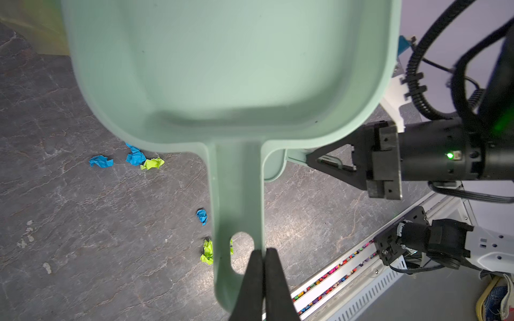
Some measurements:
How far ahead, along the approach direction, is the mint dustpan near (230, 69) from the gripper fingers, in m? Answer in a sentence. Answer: The approach depth from the fingertips to the mint dustpan near (230, 69) is about 0.048m.
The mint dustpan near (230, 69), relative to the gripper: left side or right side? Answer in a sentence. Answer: Relative to the end effector, the mint dustpan near (230, 69) falls on the left.
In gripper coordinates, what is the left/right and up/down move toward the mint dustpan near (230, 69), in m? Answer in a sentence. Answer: The in-plane displacement from the gripper axis to the mint dustpan near (230, 69) amounts to 0.015m left and 0.084m up.
